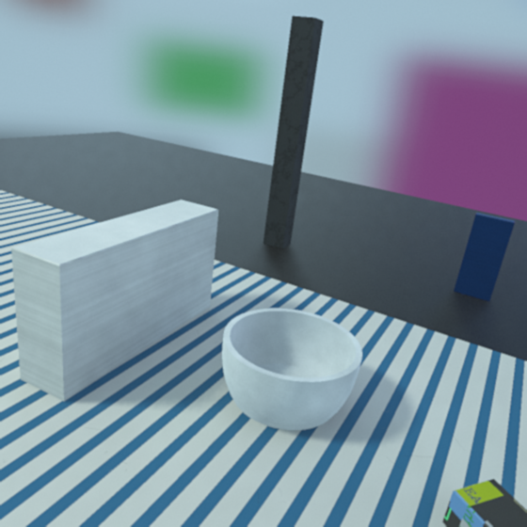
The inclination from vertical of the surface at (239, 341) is 7 deg.
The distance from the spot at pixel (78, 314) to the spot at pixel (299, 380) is 15.7cm.
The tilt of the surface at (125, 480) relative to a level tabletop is 0 deg.
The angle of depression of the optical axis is 21 deg.
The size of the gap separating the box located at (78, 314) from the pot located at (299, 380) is 7.3cm.
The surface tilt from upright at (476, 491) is 90 deg.
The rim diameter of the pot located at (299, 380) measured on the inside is 9.5cm.
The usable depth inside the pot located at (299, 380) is 4.6cm.
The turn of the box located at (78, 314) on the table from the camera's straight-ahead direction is 24 deg.
